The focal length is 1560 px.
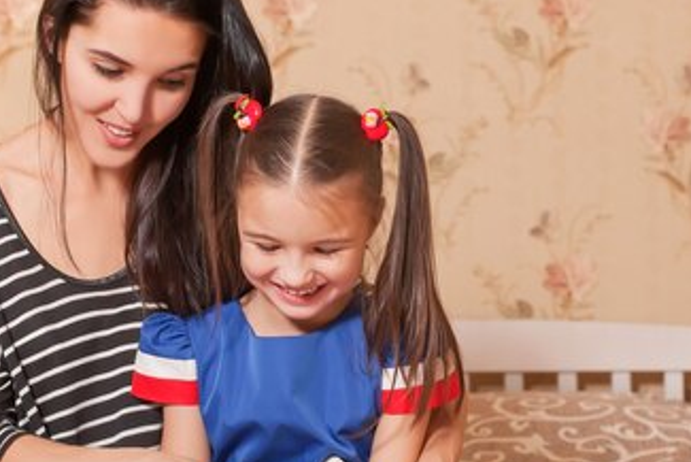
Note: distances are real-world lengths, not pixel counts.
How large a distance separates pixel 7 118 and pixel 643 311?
1.28m

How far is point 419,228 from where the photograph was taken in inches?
66.6

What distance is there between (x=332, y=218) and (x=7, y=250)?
375 mm

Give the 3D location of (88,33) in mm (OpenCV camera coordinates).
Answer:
(-270, -208, 1634)

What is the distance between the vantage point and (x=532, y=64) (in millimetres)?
3013

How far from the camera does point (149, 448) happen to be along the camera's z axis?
171 centimetres

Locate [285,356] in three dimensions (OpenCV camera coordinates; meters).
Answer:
(-0.06, 0.13, 1.66)

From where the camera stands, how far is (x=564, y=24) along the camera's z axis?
119 inches

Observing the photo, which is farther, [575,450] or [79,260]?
[575,450]

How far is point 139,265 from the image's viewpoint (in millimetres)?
1737

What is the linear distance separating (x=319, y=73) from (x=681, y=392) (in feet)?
3.02

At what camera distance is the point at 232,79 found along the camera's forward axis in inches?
68.3

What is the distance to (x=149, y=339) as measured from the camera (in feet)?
5.51

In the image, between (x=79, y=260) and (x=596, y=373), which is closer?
(x=79, y=260)

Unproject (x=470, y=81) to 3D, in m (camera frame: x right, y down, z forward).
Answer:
(0.24, -0.29, 3.01)

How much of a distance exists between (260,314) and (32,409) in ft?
0.88

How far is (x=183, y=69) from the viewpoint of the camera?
1.67m

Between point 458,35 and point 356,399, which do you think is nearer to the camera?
point 356,399

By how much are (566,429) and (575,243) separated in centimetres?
48

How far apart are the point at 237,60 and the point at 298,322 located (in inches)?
11.6

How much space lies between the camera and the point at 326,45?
2978mm
